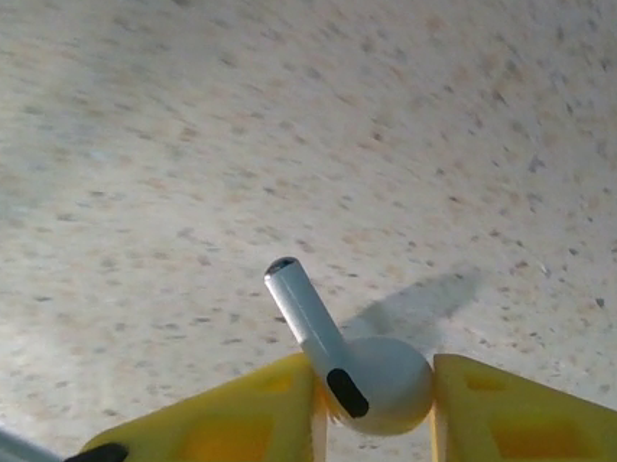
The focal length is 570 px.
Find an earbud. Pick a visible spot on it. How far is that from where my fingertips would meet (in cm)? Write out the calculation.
Where the fingertips would meet: pixel (379, 384), depth ≈ 9.3 cm
Earbud: pixel (376, 378), depth ≈ 8.4 cm
Forward = object depth - fingertip depth = 8.4 - 9.3 = -0.9 cm
Right of the fingertips ≈ -0.1 cm
Down from the fingertips ≈ -0.4 cm
Total distance = √(forward² + right² + down²) = √((-0.9)² + (-0.1)² + (-0.4)²) = 1.0 cm
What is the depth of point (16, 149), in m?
0.203
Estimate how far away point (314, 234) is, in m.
0.186
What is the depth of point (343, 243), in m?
0.184
